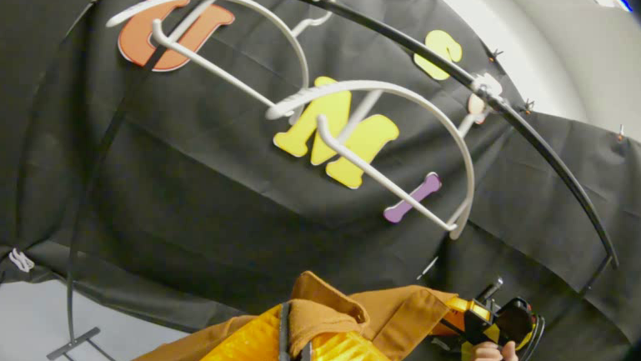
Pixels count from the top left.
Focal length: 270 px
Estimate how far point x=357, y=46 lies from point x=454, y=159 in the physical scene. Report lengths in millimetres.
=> I'd say 554 mm.
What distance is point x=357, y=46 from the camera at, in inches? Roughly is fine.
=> The camera is 27 in from point x=357, y=46.
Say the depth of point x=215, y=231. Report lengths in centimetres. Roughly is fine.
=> About 76 cm.
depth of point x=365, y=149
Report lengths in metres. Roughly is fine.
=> Approximately 0.77 m.
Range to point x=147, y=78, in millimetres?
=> Approximately 554 mm.
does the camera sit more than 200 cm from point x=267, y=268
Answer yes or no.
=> no
